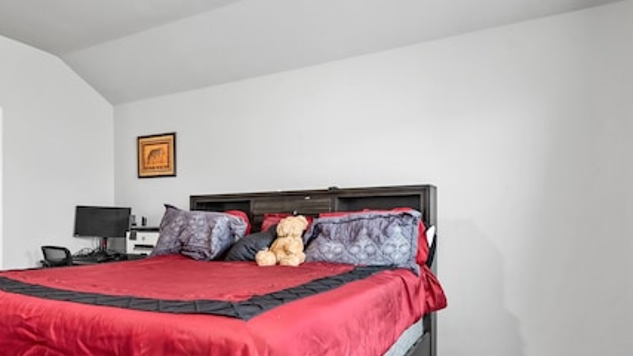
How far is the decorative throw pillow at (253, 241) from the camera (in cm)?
307.4
